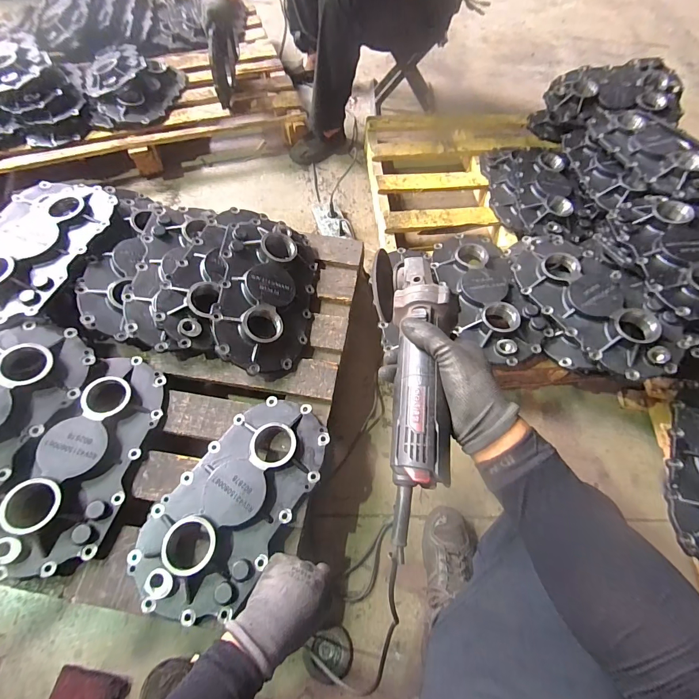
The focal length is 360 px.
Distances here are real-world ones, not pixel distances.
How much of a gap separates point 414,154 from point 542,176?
1.400 ft

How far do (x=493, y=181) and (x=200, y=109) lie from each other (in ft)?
3.559

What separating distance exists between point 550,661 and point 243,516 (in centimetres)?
47.9

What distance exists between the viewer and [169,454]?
724 millimetres

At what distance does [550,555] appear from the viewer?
1.050ft

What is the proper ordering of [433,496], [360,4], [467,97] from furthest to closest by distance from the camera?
[467,97] → [360,4] → [433,496]

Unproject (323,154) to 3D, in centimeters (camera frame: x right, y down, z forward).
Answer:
(-9.7, -73.7, 137.5)

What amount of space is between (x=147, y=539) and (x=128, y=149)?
1.207 m

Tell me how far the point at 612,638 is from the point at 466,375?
0.235 metres

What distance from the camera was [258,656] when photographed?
35.9cm

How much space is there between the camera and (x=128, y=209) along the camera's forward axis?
909 millimetres

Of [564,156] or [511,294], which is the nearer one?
[511,294]

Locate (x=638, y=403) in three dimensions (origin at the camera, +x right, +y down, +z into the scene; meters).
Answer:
(0.727, 0.137, 0.914)

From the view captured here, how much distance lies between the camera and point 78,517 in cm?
63.2

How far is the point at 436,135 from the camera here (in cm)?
140.5

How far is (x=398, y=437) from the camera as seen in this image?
35.5 centimetres

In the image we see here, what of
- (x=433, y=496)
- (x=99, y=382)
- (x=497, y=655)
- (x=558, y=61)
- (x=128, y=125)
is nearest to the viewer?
(x=497, y=655)

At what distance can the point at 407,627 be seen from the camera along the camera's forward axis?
69.2 cm

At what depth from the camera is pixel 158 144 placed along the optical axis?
1.258 m

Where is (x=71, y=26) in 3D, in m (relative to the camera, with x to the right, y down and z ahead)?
(-0.997, -1.159, 1.306)

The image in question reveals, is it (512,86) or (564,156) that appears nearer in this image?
(564,156)

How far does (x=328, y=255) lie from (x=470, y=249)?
0.378 metres

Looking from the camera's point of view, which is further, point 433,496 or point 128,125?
point 128,125
